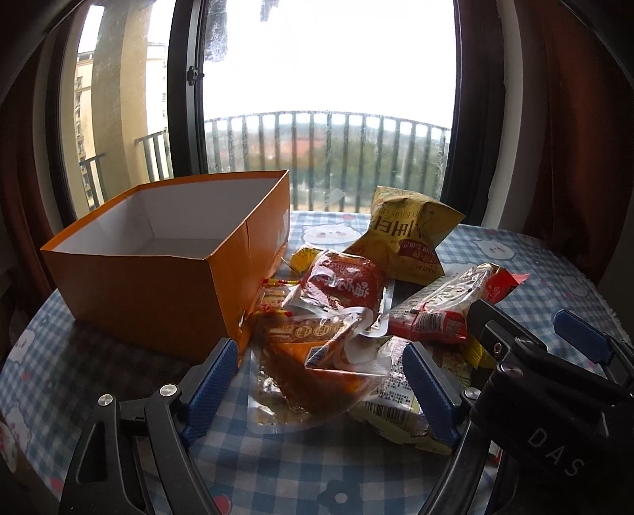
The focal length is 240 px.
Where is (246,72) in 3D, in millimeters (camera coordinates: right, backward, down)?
(-191, -452, -530)

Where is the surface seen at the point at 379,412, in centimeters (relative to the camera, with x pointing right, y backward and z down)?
(4.1, -14.5, 9.4)

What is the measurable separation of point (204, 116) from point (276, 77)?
225mm

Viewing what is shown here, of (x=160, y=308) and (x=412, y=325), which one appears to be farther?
(x=412, y=325)

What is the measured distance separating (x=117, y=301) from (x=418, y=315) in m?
0.254

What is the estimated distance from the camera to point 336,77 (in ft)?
1.528

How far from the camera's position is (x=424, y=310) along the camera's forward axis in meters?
0.190

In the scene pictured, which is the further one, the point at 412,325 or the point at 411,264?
the point at 411,264

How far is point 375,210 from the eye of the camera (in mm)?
334

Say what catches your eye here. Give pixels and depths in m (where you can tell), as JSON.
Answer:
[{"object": "checked tablecloth", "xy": [120, 393]}, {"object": "open orange box", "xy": [159, 277], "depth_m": 0.129}]

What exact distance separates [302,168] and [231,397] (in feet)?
1.973

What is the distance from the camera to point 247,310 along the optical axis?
19.9 cm

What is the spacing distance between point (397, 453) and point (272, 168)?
2.227ft

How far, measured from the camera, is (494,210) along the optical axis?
1.776 ft

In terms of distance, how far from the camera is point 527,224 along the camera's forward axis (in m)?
0.477

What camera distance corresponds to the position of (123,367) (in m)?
0.183

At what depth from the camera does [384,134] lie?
556 mm
